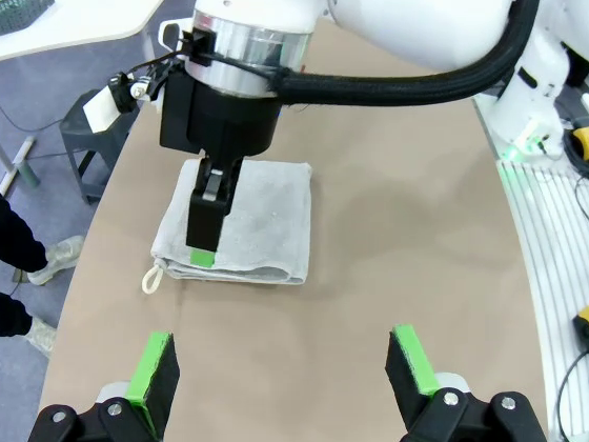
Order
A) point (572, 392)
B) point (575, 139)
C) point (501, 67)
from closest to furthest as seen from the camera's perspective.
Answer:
1. point (501, 67)
2. point (572, 392)
3. point (575, 139)

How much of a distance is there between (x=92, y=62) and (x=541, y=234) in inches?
105.91

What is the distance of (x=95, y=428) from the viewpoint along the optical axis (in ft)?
0.27

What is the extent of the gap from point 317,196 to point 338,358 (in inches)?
8.56

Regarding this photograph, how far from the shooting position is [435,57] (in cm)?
21.9

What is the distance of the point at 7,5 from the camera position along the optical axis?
772 millimetres

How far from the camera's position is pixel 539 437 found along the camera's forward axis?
0.07 m

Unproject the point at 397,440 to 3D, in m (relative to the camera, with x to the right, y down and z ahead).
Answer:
(0.108, 0.225, 0.339)

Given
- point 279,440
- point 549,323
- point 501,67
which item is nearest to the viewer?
point 501,67

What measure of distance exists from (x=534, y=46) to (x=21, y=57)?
3313 mm

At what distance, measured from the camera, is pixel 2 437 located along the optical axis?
0.95 meters

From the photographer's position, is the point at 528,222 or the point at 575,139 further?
the point at 575,139

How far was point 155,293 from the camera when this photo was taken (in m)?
0.42

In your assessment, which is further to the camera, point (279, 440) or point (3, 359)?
point (3, 359)

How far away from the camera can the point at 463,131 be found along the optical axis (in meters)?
0.61

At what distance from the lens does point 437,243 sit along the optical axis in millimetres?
477

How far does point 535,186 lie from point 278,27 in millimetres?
762

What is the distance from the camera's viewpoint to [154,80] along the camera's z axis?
10.57 inches

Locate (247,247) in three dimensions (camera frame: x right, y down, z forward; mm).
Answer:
(-57, 32, 459)

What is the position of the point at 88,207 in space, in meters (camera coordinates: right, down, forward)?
(-0.928, -0.066, 1.556)

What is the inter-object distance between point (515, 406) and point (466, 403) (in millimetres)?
15

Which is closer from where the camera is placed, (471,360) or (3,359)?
(471,360)

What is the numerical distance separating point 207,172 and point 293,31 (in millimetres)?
131
